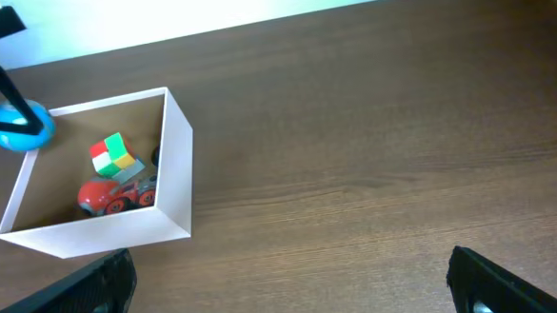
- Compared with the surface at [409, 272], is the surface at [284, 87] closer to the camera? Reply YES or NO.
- NO.
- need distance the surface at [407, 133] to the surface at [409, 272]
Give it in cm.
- Approx. 20.2 centimetres.
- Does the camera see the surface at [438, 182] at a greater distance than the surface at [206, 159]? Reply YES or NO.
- NO.
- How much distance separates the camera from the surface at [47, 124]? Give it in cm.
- Approx. 36.4 centimetres.
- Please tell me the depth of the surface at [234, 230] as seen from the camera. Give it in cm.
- Approx. 41.9 centimetres.
